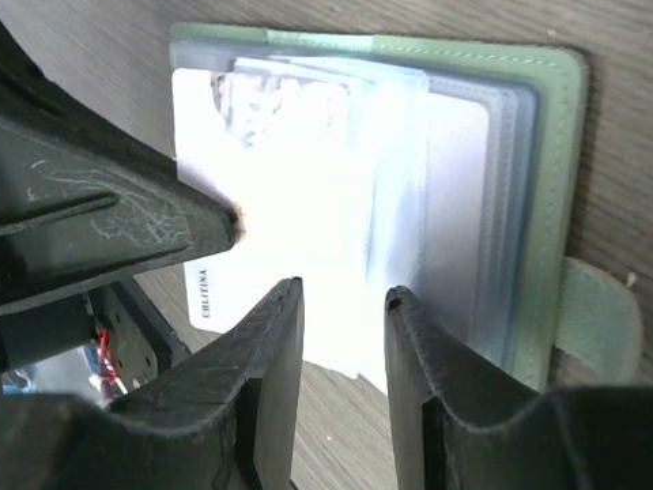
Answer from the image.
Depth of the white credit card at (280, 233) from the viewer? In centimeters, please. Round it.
About 18 cm
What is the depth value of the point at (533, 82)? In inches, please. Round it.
About 5 in
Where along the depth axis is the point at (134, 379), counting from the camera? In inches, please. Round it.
About 15 in
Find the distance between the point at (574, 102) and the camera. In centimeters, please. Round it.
About 11 cm
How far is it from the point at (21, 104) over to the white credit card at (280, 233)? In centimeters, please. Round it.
About 8 cm
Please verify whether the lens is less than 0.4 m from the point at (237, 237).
Yes
